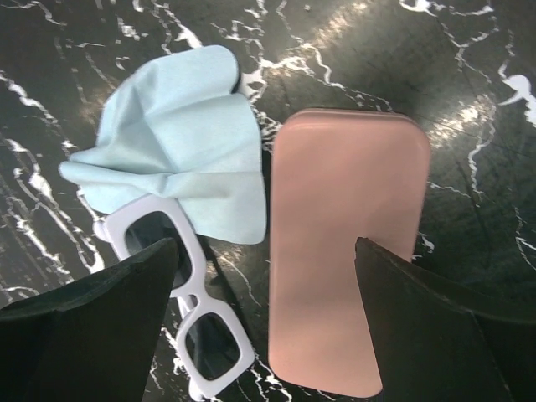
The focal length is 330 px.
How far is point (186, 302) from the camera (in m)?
0.228
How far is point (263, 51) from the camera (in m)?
0.164
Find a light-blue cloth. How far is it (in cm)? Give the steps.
Position in the image: (179, 137)
Edge pixels: (163, 196), (196, 49)
Apparent span = sqrt((196 - 163)^2 + (196 - 49)^2) = 151 px
Real span ≈ 8.3 cm
Depth = focal length * real span / apparent span = 330 * 8.3 / 151 = 18.1 cm
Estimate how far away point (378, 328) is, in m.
0.119
